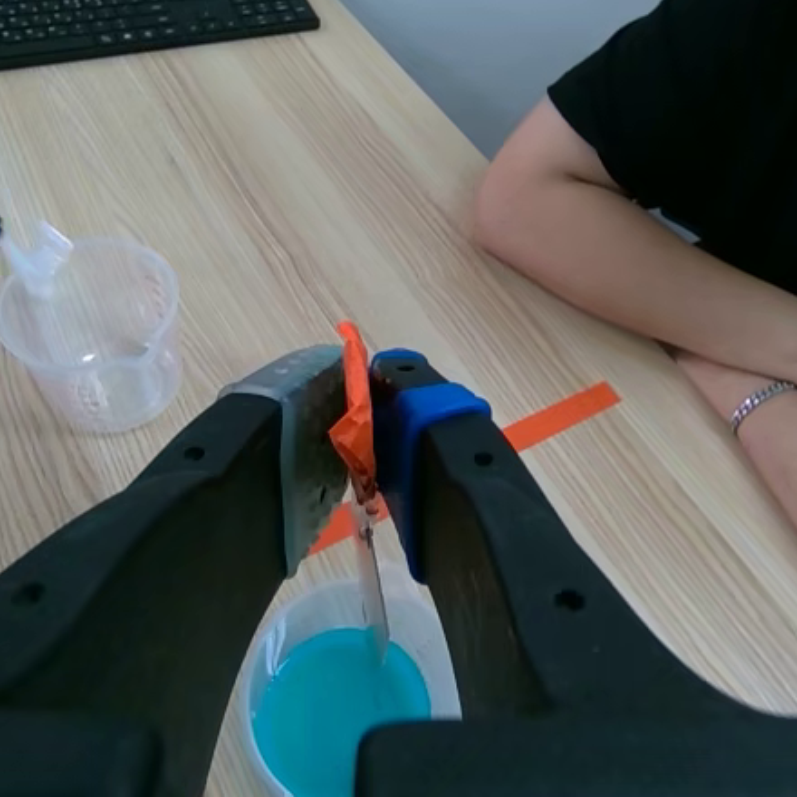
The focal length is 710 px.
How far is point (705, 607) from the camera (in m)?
0.424
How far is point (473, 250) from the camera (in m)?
0.576
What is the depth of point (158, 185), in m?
0.563
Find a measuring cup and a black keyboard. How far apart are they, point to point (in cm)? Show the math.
Measuring cup: at (87, 326), depth ≈ 44.2 cm
Black keyboard: at (4, 26), depth ≈ 62.8 cm
Difference across the image ≈ 32.5 cm
Depth difference = 62.8 − 44.2 = 18.6 cm
Total distance = √(difference across the image² + depth difference²) = √(32.5² + 18.6²) = 37.4 cm
